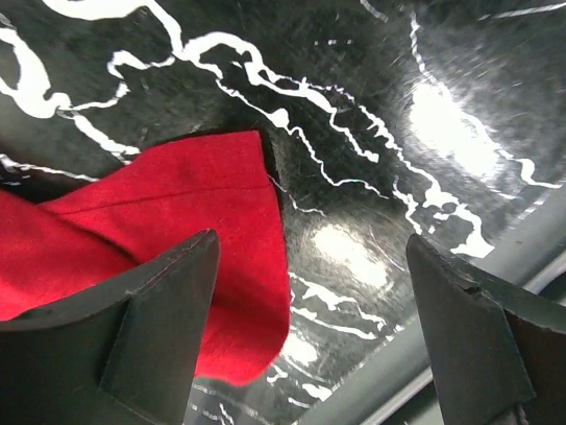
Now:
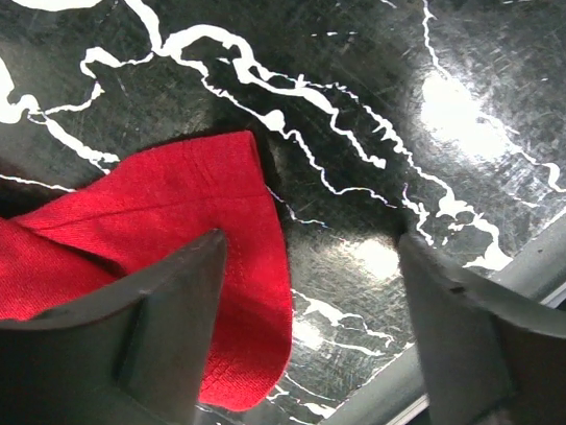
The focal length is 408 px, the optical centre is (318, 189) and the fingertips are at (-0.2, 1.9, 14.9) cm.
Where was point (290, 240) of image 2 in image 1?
[292, 228]
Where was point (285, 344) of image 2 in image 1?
[283, 325]
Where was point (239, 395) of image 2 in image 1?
[241, 369]
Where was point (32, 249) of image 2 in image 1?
[56, 232]
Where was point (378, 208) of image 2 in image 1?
[372, 198]
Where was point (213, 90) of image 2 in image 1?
[226, 90]
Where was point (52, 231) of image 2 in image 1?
[73, 216]
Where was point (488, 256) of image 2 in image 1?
[470, 243]
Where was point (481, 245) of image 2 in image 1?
[463, 233]
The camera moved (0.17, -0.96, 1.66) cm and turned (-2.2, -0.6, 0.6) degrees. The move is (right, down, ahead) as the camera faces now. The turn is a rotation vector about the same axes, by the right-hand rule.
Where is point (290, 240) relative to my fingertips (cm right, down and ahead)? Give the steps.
Same point in image 1: (292, 228)
Lens distortion: small
Corrected for the turn = (292, 228) rotated by (2.2, 0.6, -0.6) degrees = (297, 212)
Parallax in y = 212 - 240 = -28 px
Pixels from centre = 212 - 189 = 23 px
Depth = (focal length * move down - pixels from centre * move ahead) / parallax = (408 * (-0.96) - 23 * 1.66) / (-28) = (-391.68 - 38.18) / (-28) = -429.86 / (-28) = 15.4 cm
Right of the camera = (x - centre x) * depth / focal length = (290 - 318) * 15.4 / 408 = -1.1 cm
Down from the camera = (y - centre y) * depth / focal length = (240 - 189) * 15.4 / 408 = 1.9 cm
From the fingertips = (right, down, depth) - fingertips = (-1.1, 1.9, 15.4) - (-0.2, 1.9, 14.9) = (-0.9, 0.0, 0.5) cm
If I closed now, would that point be between the fingertips? yes
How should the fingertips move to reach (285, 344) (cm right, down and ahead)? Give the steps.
Same point in image 1: (283, 325)
Lens distortion: small
Corrected for the turn = (283, 325) rotated by (2.2, 0.6, -0.6) degrees = (289, 308)
Parallax in y = 308 - 344 = -36 px
Pixels from centre = 308 - 189 = 119 px
Depth = (focal length * move down - pixels from centre * move ahead) / parallax = (408 * (-0.96) - 119 * 1.66) / (-36) = (-391.68 - 197.54) / (-36) = -589.22 / (-36) = 16.4 cm
Right of the camera = (x - centre x) * depth / focal length = (285 - 318) * 16.4 / 408 = -1.3 cm
Down from the camera = (y - centre y) * depth / focal length = (344 - 189) * 16.4 / 408 = 6.2 cm
From the fingertips = (right, down, depth) - fingertips = (-1.3, 6.2, 16.4) - (-0.2, 1.9, 14.9) = (-1.1, 4.3, 1.5) cm
If I closed now, would that point be between the fingertips? no
